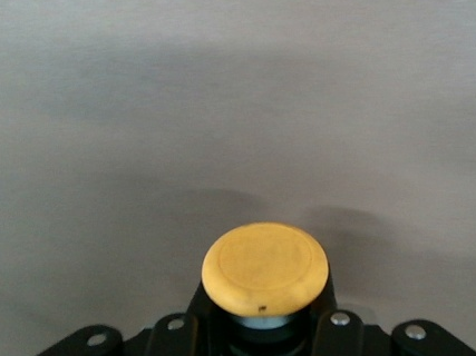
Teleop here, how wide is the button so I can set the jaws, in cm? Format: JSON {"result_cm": 3.8}
